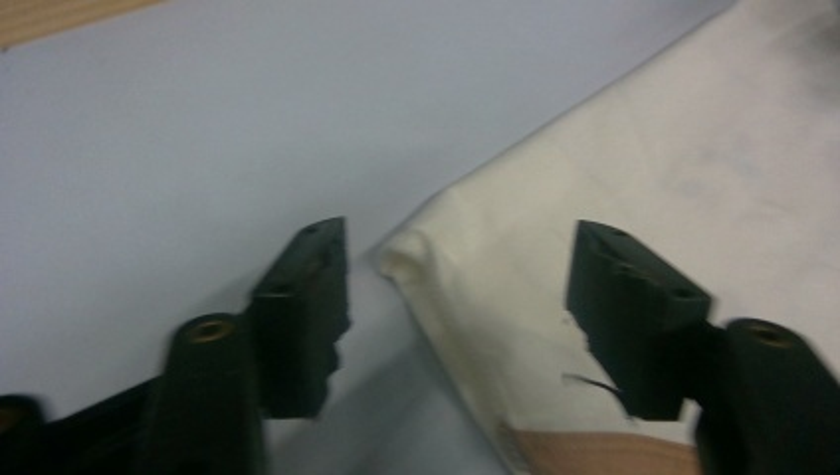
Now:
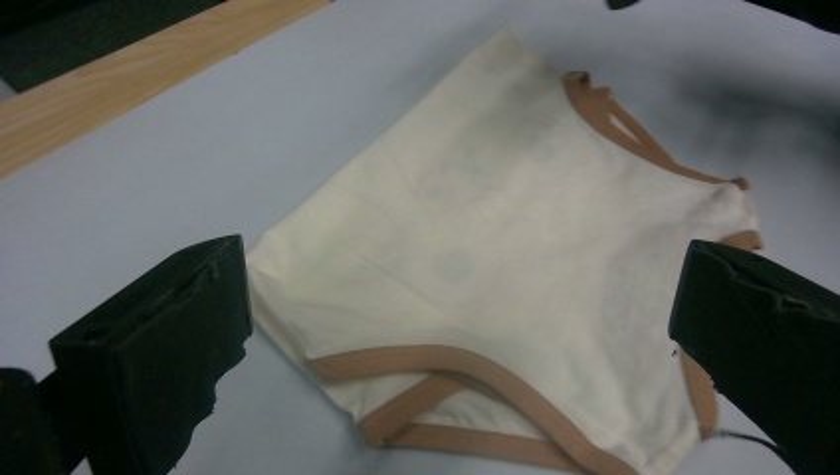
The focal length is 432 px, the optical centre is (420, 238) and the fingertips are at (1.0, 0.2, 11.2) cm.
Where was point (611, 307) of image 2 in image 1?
out of view
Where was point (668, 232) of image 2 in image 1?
out of view
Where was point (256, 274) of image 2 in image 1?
[440, 256]
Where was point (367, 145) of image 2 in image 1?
[598, 95]
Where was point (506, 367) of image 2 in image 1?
out of view
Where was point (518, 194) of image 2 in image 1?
[815, 224]
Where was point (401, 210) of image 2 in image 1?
[644, 204]
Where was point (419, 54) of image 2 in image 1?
out of view
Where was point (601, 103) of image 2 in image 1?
out of view
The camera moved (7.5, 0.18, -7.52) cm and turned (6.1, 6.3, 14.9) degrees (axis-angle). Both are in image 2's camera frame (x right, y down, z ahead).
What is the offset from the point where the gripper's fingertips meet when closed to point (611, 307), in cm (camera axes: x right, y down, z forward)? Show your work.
Match in image 1: out of view, so can't triangulate
Depth: about 22.4 cm
Right of the camera = (x - centre x) * depth / focal length = (611 - 420) * 22.4 / 432 = 9.9 cm
Down from the camera = (y - centre y) * depth / focal length = (307 - 238) * 22.4 / 432 = 3.6 cm
From the fingertips = (right, down, depth) - fingertips = (9.9, 3.6, 22.4) - (1.0, 0.2, 11.2) = (8.9, 3.4, 11.2) cm
Would the fingertips close on that exact spot? no
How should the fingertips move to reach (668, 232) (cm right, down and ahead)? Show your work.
Match in image 1: out of view, so can't triangulate
Depth: about 25.6 cm
Right of the camera: about 14.9 cm
Down from the camera: about -0.3 cm
From the fingertips = (right, down, depth) - fingertips = (14.9, -0.3, 25.6) - (1.0, 0.2, 11.2) = (13.9, -0.5, 14.4) cm
Would the fingertips close on that exact spot? no
